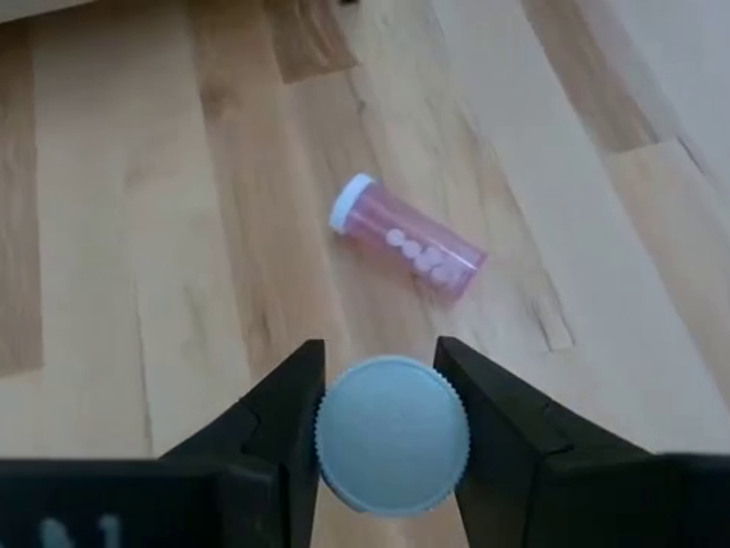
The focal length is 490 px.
The small bottle at (391, 434) is how far from the camera (centimeters)? Leave out the unit.
=> 8.1
From the camera, how far is the pink bottle at (408, 242) (centimeters)? Leave out the unit.
=> 20.9
Measure the straight-line distance from point (47, 363) to point (540, 346). Use centimeters. Leave out the unit.
=> 20.7
What's the camera's distance to point (289, 434) (centimeters)? Leave out the unit.
=> 6.7
Give the depth of point (171, 238) relative to the camera. Use centimeters. Leave out the unit.
=> 22.0
